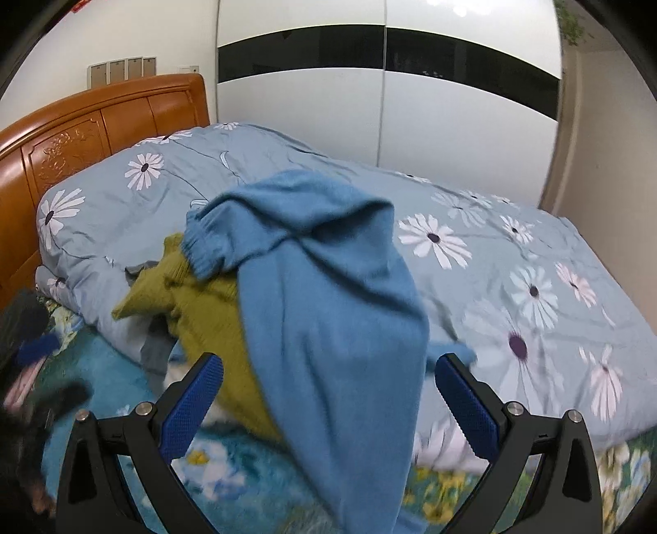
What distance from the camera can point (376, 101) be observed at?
1.027m

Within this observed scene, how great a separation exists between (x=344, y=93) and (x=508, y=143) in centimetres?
89.0

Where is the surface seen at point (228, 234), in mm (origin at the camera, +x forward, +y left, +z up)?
(245, 103, 48)

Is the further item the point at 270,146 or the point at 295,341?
the point at 270,146

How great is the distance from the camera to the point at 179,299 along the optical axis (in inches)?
9.74

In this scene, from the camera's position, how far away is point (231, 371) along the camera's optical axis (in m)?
0.211

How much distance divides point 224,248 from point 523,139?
145.6cm

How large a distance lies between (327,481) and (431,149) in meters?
1.359

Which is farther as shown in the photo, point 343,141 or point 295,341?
point 343,141

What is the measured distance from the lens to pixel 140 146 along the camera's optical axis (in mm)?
612

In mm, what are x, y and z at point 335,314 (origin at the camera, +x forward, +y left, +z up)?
(213, -6, -29)

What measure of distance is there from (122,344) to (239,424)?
0.824 ft

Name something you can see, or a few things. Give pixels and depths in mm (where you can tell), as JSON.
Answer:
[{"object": "white wardrobe", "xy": [386, 107], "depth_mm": 1034}, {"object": "cuffed sleeve", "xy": [205, 247], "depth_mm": 243}, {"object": "orange wooden headboard", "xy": [81, 136]}, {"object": "blue sweater", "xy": [328, 312], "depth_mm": 213}, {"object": "grey-blue daisy-print duvet", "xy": [513, 263], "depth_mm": 507}]

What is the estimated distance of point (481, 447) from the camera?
63mm

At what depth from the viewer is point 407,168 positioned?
1.199 metres

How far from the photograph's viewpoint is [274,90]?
3.632ft

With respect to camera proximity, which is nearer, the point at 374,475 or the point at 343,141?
the point at 374,475

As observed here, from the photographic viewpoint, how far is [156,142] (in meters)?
0.660
